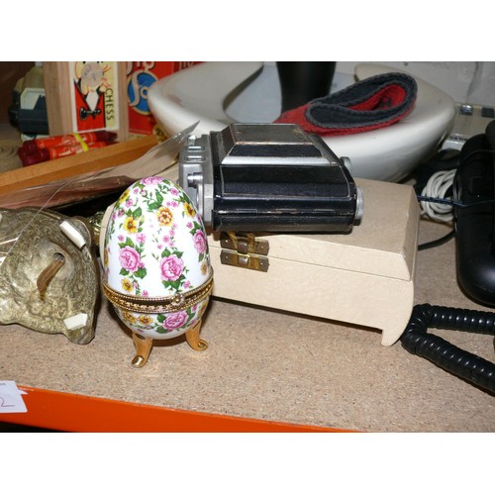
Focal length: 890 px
Is the point at (464,207) in front of the porcelain egg trinket box near (155,263), as seen from the camera?
[A] Yes
[B] No
B

Work out how far the vintage camera is from the camera's viewpoint.
[A] 0.621 meters
[B] 1.433 meters
[C] 2.177 meters
[D] 0.944 meters
A

I'm trying to tell which is farther from the camera, the cream wooden box near (329,265) or the point at (33,122).
[A] the point at (33,122)
[B] the cream wooden box near (329,265)
A

Estimate how far from the lens the point at (482,218) is.
[A] 0.709 meters
[B] 0.368 meters
[C] 1.364 meters
A

